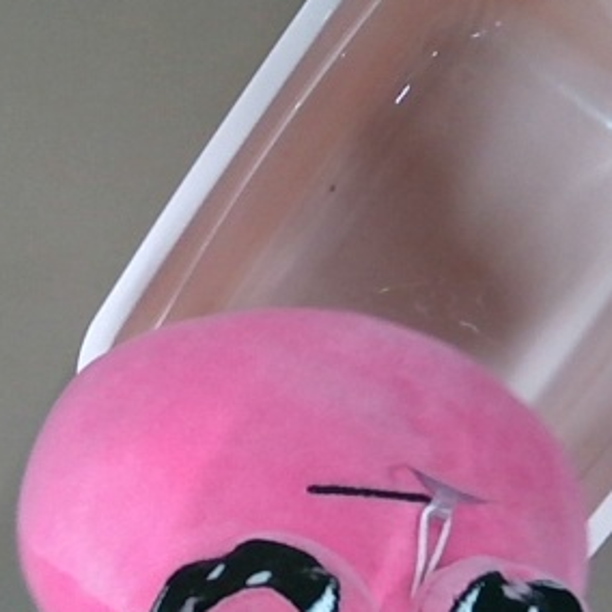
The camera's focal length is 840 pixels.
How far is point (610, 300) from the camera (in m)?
0.482
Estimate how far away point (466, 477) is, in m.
0.215
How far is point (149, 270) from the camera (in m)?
0.360
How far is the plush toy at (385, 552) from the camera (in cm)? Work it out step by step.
Real span ≈ 15.3 cm
Edges: (25, 485), (584, 590)
Span in the image = sqrt((584 - 25)^2 + (590 - 485)^2) = 569 px
Depth = focal length * real span / span in the image = 840 * 15.3 / 569 = 22.6 cm
